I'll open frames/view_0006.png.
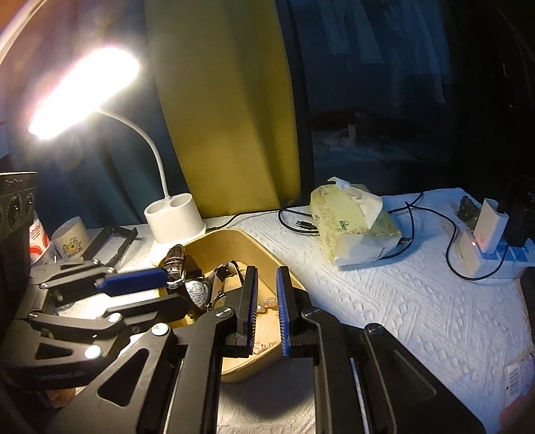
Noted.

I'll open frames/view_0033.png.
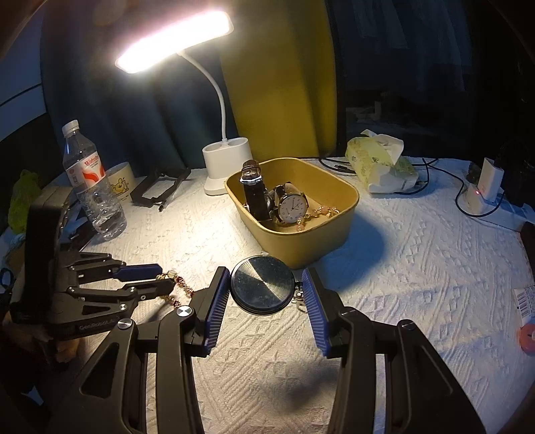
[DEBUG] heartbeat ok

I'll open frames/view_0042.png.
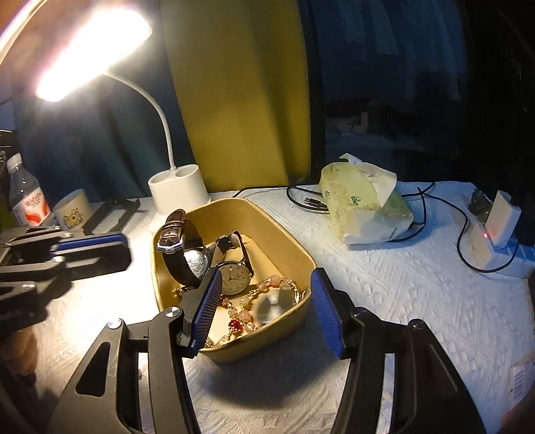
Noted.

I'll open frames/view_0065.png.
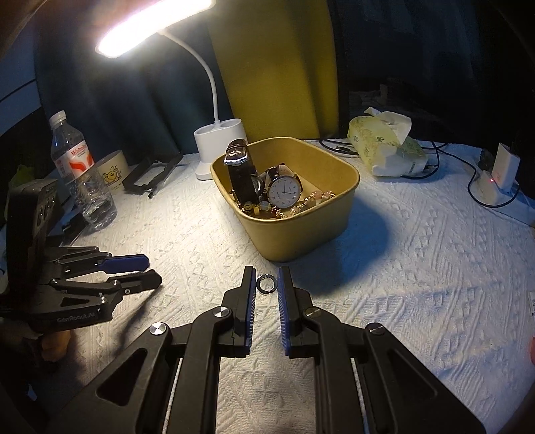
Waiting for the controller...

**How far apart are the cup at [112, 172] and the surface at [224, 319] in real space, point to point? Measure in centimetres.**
44.8 centimeters.

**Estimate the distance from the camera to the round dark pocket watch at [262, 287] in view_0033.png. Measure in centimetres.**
11.2 centimeters.

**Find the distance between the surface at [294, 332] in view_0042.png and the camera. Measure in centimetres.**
14.9 centimeters.

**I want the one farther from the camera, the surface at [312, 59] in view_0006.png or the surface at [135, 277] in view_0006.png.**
The surface at [312, 59] in view_0006.png.

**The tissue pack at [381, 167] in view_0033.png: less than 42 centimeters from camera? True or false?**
True.

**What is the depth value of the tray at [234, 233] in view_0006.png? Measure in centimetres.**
24.2 centimeters.

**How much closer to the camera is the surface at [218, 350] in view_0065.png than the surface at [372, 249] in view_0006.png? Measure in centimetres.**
14.2 centimeters.

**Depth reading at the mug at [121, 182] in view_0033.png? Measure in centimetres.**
37.4 centimeters.

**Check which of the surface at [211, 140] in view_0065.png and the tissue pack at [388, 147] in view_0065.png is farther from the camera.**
The surface at [211, 140] in view_0065.png.

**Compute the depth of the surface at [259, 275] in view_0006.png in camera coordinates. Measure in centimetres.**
23.1 centimeters.

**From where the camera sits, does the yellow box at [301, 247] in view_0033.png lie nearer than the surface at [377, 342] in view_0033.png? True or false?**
False.

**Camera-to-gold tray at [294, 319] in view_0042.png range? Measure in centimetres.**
12.5 centimeters.

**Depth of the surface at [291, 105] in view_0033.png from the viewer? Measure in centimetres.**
33.8 centimeters.

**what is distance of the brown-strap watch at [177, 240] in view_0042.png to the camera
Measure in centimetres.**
15.2 centimeters.

